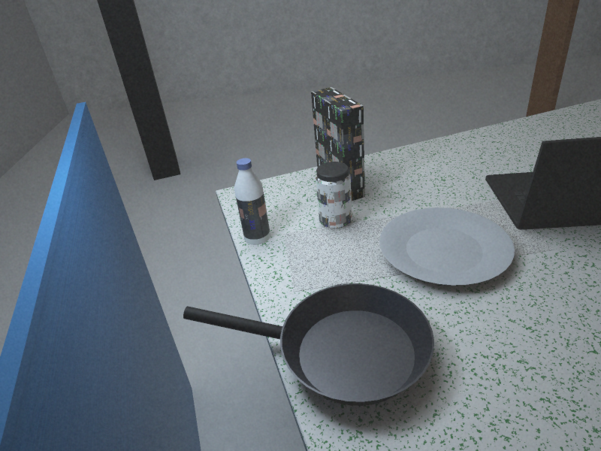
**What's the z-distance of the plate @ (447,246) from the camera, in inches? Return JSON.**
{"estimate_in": 36.8}

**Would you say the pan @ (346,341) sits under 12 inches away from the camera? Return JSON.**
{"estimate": false}

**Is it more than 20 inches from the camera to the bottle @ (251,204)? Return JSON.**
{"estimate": true}

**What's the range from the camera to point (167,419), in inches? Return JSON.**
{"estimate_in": 39.6}

